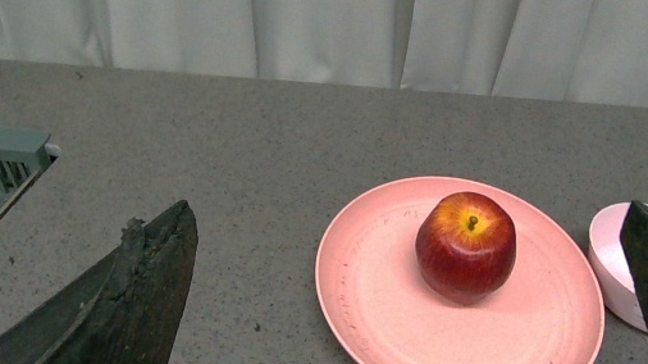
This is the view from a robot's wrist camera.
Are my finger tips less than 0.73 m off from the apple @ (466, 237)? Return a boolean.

true

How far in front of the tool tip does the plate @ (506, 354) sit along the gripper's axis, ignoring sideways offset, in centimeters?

It's 17 cm.

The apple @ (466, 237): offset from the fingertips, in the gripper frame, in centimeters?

The fingertips will meet the apple @ (466, 237) after a gripper-frame move of 7 cm to the right, 20 cm down and 21 cm forward.

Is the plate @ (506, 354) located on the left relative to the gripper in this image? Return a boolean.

false

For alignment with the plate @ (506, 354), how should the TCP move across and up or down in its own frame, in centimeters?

It's 10 cm to the right and 27 cm down in the gripper's frame.

